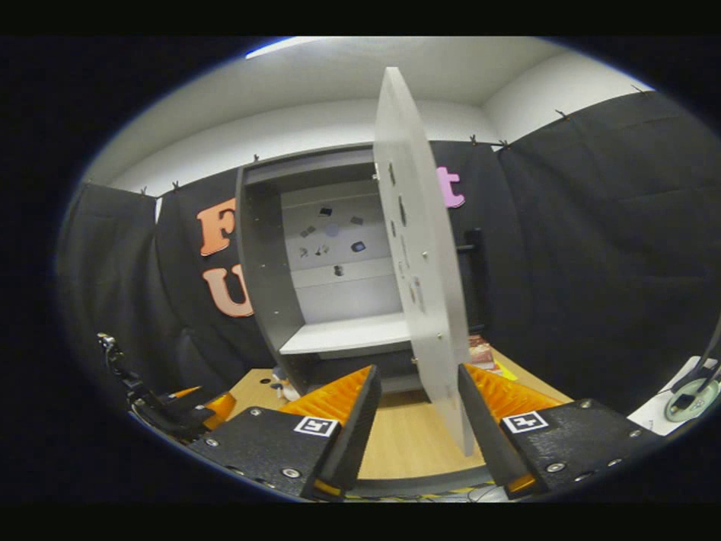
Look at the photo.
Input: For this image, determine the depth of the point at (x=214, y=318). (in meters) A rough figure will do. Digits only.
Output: 0.97
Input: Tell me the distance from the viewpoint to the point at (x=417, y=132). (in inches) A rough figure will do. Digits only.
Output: 6
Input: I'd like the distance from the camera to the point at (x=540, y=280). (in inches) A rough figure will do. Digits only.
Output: 38
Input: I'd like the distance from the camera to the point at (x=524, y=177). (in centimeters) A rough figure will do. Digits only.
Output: 98
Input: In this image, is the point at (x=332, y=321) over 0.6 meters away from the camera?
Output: Yes.
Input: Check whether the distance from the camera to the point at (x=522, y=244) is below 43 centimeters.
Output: No.
